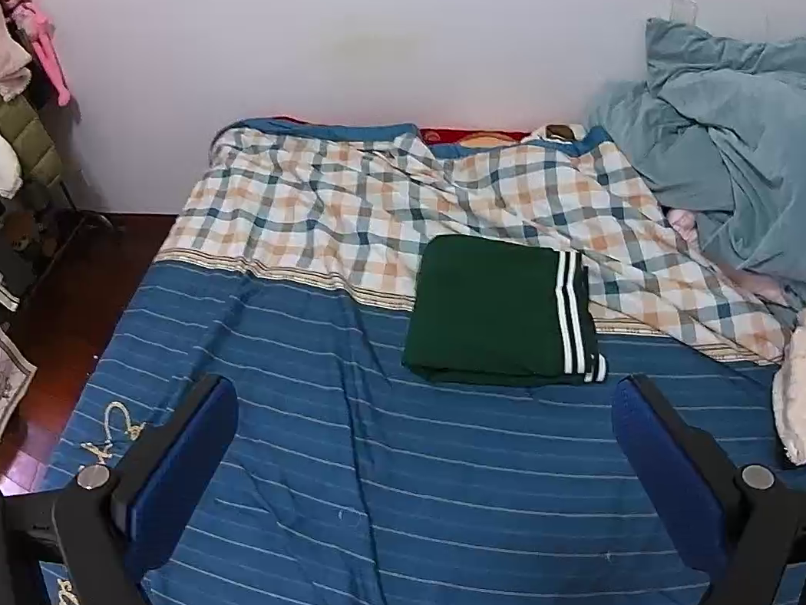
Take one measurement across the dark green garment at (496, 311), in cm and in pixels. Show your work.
Actual size ~ 30.2 cm
Opposite edges: (413, 305), (592, 319)
Apparent size = sqrt((592 - 413)**2 + (319 - 305)**2) = 180 px
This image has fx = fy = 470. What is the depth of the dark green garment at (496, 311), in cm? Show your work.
Depth = focal length * actual size / apparent size = 470 * 30.2 / 180 = 78.9 cm
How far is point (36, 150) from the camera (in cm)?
109.5
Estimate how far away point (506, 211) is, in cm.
101.5
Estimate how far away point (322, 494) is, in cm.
60.5
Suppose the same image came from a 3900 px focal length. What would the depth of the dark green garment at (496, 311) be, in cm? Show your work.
Depth = focal length * actual size / apparent size = 3900 * 30.2 / 180 = 654.3 cm
